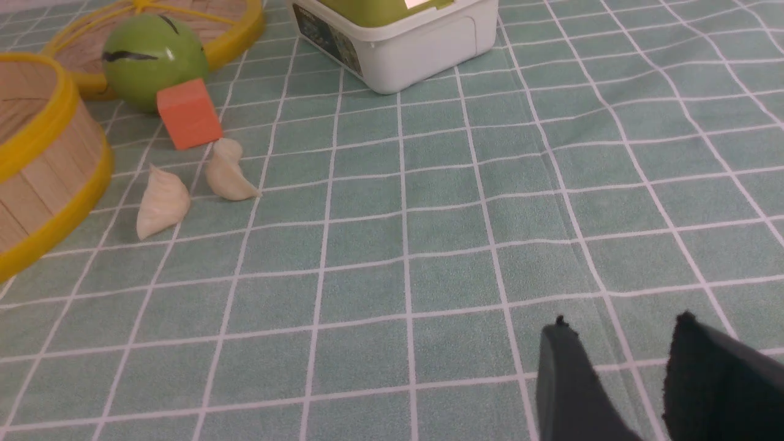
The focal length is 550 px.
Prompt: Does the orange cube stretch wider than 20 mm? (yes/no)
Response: yes

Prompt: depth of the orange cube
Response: approximately 402 mm

